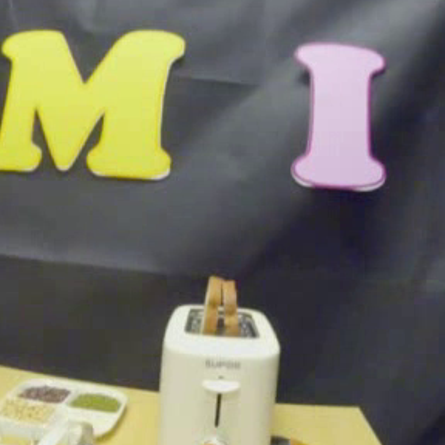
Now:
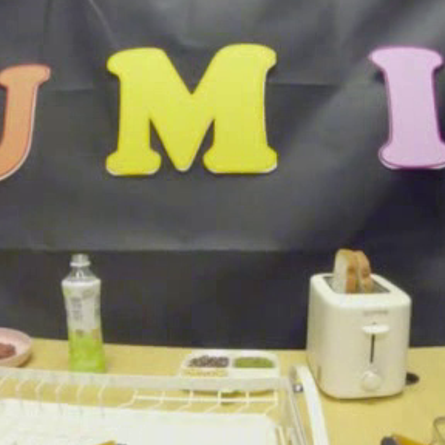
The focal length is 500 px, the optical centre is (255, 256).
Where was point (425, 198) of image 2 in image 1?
[349, 227]
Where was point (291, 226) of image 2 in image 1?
[176, 245]
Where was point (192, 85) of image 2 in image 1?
[86, 74]
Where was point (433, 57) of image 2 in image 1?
[372, 60]
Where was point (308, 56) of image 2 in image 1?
[225, 50]
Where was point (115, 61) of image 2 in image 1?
[11, 43]
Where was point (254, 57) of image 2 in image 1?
[159, 46]
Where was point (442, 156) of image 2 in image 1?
[370, 176]
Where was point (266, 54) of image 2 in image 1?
[173, 44]
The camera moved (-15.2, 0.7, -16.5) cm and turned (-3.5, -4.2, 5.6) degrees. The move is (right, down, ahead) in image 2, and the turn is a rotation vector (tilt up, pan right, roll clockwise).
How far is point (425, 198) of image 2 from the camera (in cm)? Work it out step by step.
In image 1: (349, 227)
Lens distortion: too large to triangulate
Depth by eye ≈ 100.5 cm
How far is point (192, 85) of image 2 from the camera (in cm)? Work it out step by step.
In image 1: (86, 74)
Lens distortion: too large to triangulate
Depth by eye ≈ 98.4 cm
